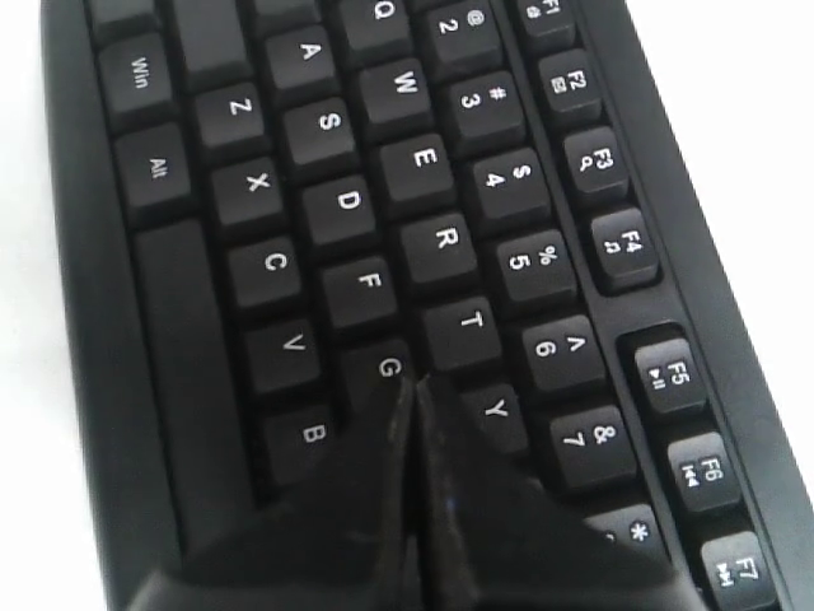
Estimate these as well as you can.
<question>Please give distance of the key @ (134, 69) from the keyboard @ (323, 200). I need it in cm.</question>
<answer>5.6 cm</answer>
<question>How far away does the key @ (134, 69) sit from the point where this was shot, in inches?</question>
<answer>5.9 in</answer>
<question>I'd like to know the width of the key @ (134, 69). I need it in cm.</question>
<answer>1.6 cm</answer>
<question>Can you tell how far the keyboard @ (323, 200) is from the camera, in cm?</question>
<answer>13.9 cm</answer>
